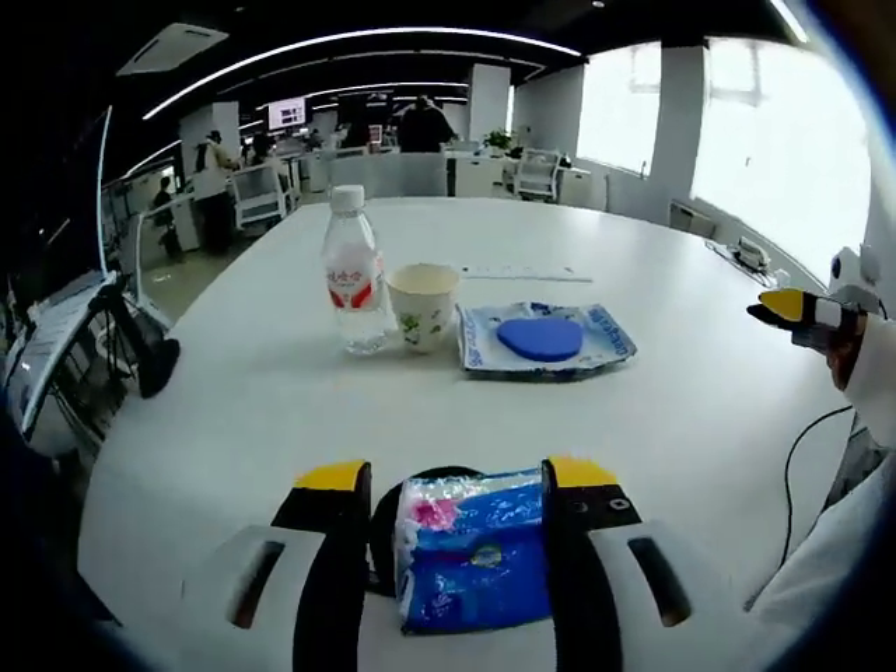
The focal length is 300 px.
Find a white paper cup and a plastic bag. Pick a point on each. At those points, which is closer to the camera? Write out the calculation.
White paper cup: at (427, 328), depth ≈ 29.4 cm
Plastic bag: at (471, 567), depth ≈ 12.5 cm
Comparison: 12.5 < 29.4
Closer to the camera: plastic bag
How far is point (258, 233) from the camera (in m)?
2.577
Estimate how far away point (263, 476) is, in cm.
18.7
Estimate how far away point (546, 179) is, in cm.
289.8
